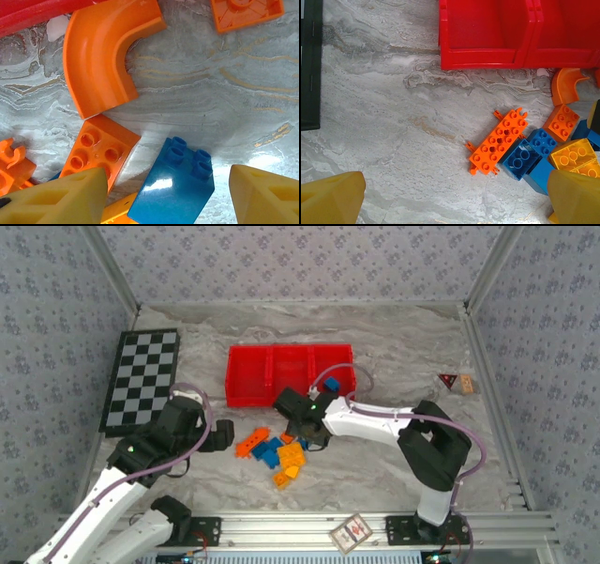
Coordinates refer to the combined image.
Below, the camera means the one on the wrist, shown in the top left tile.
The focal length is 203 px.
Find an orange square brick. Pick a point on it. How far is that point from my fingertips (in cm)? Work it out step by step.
Where the fingertips would meet: pixel (168, 176), depth ≈ 9.3 cm
Orange square brick: pixel (98, 152), depth ≈ 11.6 cm
Forward = object depth - fingertip depth = 11.6 - 9.3 = 2.3 cm
Right of the fingertips ≈ -4.1 cm
Down from the fingertips ≈ -0.5 cm
Total distance = sqrt(forward^2 + right^2 + down^2) = sqrt(2.3^2 + (-4.1)^2 + (-0.5)^2) = 4.7 cm
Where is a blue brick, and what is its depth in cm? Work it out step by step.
Pixel: (176, 183)
Opposite edges: (147, 174), (205, 204)
Apparent size = sqrt((205 - 147)^2 + (204 - 174)^2) = 65 px
Real size ≈ 3.2 cm
Depth = focal length * real size / apparent size = 203 * 3.2 / 65 = 10.0 cm
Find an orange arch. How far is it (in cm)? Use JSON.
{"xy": [101, 53], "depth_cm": 11.1}
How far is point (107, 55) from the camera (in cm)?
11.0
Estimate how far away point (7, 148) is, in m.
0.136
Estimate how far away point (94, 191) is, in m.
0.080
